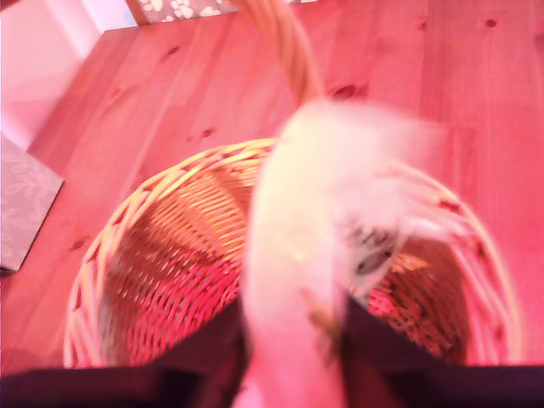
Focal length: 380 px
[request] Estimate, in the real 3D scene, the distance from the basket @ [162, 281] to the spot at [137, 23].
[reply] My estimate is 471 mm.
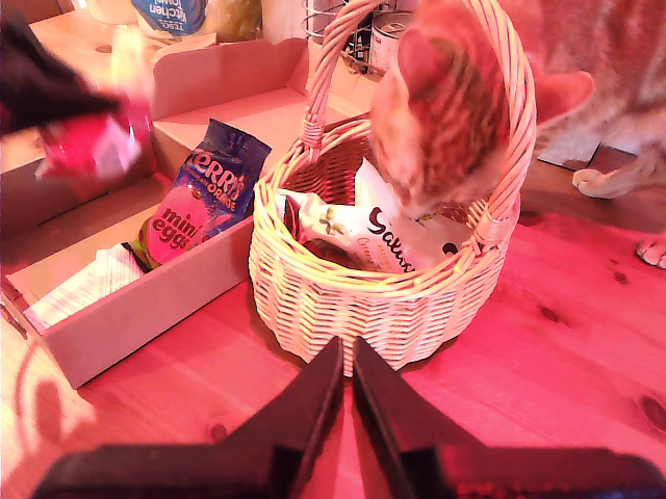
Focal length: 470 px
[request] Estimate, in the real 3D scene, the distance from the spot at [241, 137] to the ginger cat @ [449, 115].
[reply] My estimate is 209 mm.
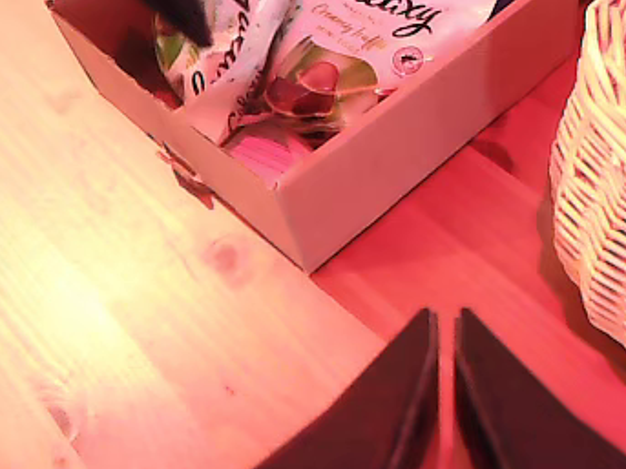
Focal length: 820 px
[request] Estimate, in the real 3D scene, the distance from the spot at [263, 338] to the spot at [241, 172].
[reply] My estimate is 76 mm.
